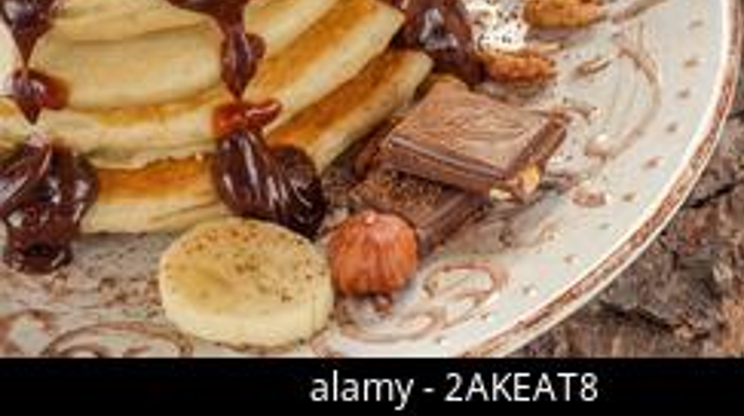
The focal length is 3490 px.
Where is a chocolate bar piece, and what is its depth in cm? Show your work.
Location: (473, 142)
Opposite edges: (387, 136), (552, 151)
Size in pixels = √((552 - 387)² + (151 - 136)²) = 166 px
Physical size ≈ 3.1 cm
Depth = focal length × physical size / size in pixels = 3490 × 3.1 / 166 = 65.2 cm
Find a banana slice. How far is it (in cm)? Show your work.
Location: (246, 286)
Opposite edges: (160, 273), (332, 298)
Size in pixels = √((332 - 160)² + (298 - 273)²) = 174 px
Physical size ≈ 3.1 cm
Depth = focal length × physical size / size in pixels = 3490 × 3.1 / 174 = 62.2 cm
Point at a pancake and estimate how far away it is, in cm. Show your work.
Location: (307, 130)
Opposite edges: (84, 227), (430, 68)
Size in pixels = √((430 - 84)² + (227 - 68)²) = 381 px
Physical size ≈ 7.2 cm
Depth = focal length × physical size / size in pixels = 3490 × 7.2 / 381 = 66.0 cm
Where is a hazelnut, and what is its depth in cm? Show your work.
Location: (372, 255)
Opposite edges: (332, 267), (414, 243)
Size in pixels = √((414 - 332)² + (267 - 243)²) = 85 px
Physical size ≈ 1.6 cm
Depth = focal length × physical size / size in pixels = 3490 × 1.6 / 85 = 65.7 cm
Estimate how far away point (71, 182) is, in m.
0.644
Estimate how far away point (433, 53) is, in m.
0.677
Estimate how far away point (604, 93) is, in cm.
67.4
